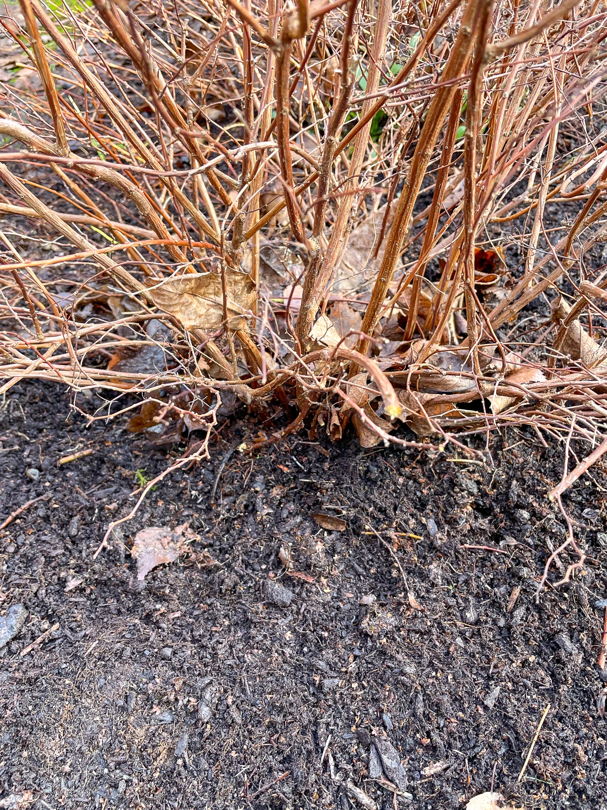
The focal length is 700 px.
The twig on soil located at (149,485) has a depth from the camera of 0.535 meters.
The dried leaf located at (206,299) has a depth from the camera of 0.508 meters.
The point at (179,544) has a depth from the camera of 0.611 meters.
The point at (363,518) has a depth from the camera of 0.619 meters.
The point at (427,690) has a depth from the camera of 0.532 meters.
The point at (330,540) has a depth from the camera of 0.612 meters.
